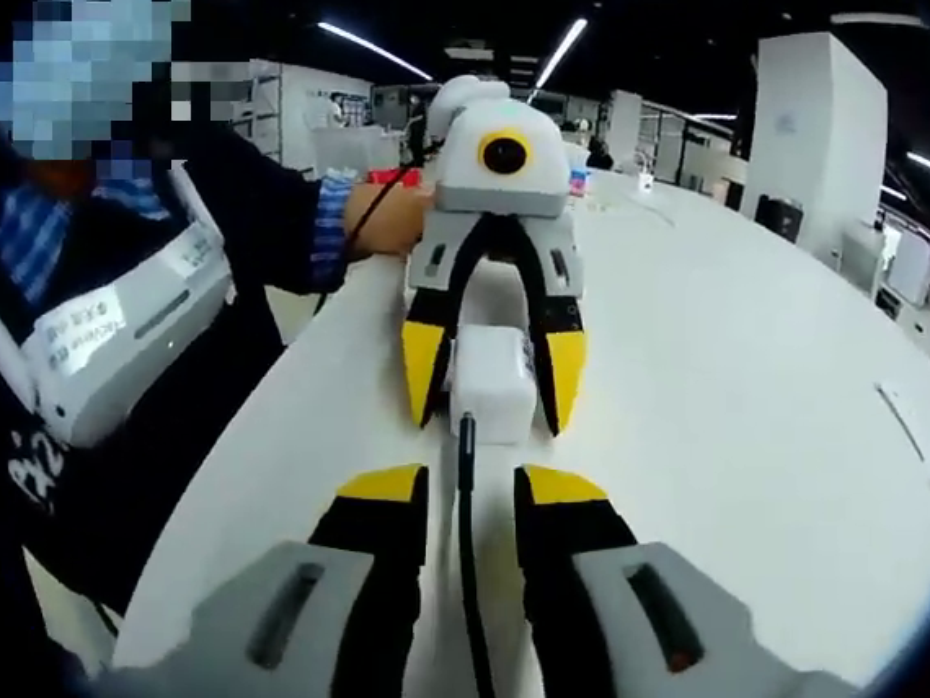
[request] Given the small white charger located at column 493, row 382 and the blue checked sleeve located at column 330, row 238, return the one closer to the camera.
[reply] the small white charger
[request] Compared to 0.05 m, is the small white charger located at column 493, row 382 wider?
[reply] no
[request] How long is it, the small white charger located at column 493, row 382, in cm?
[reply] 5.7 cm
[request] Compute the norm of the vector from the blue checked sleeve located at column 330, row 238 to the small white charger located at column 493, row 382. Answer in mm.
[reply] 268 mm
